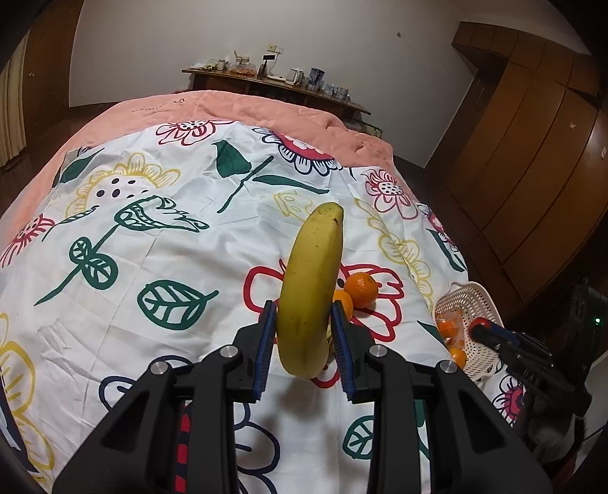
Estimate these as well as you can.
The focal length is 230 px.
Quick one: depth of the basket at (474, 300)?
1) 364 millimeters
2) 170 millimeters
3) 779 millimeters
1
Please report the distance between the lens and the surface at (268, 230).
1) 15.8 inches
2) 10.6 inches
2
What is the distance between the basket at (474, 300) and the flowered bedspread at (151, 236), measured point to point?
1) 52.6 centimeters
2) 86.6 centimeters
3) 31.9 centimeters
1
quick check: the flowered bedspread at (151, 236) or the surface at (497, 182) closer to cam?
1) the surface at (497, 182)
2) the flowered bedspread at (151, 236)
2
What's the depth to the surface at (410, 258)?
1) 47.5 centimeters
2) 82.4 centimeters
1
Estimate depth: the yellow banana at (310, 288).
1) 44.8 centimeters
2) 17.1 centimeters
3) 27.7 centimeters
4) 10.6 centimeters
4
